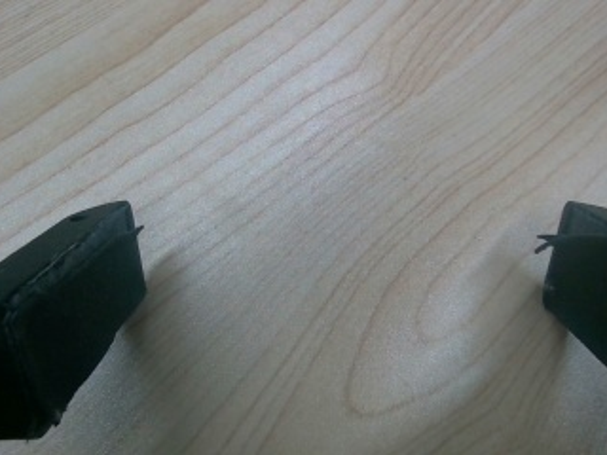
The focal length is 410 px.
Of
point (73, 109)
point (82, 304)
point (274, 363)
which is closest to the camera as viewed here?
point (82, 304)

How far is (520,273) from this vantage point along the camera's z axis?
96mm

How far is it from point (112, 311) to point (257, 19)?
9.7 cm

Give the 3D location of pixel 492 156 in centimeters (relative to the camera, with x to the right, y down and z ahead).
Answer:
(5.0, -1.9, 10.8)

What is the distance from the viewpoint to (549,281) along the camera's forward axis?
9.2 centimetres

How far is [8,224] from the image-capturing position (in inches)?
4.10

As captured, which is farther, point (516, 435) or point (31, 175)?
point (31, 175)

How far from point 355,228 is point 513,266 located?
0.126 ft

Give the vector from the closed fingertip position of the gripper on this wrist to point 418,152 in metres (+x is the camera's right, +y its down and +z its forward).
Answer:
(0.023, -0.015, 0.001)

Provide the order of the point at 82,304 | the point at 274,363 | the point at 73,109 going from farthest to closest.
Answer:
the point at 73,109 → the point at 274,363 → the point at 82,304

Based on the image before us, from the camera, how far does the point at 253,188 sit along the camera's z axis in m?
0.11

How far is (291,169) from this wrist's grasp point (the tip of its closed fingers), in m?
0.01

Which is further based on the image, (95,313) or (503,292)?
(503,292)

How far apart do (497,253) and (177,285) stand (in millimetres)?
77

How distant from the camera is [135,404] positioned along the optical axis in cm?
8.8

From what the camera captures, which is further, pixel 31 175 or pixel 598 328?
pixel 31 175

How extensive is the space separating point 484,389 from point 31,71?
0.15 meters

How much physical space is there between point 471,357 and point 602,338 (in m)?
0.03

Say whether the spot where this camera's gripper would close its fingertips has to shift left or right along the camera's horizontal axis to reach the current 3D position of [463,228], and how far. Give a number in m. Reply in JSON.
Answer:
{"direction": "right", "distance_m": 0.032}

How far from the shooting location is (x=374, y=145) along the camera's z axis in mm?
110

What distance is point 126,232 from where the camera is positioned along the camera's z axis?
8.2 cm

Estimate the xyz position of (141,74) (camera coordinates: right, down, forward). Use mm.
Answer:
(-47, -44, 120)

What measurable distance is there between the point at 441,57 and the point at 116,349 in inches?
4.58

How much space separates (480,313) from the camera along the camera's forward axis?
0.304 ft

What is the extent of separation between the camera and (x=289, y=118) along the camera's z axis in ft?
0.37

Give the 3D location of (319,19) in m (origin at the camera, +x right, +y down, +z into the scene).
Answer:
(0.005, -0.064, 0.127)

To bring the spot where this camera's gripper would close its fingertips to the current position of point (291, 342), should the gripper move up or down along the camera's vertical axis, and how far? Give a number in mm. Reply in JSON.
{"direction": "down", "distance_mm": 30}
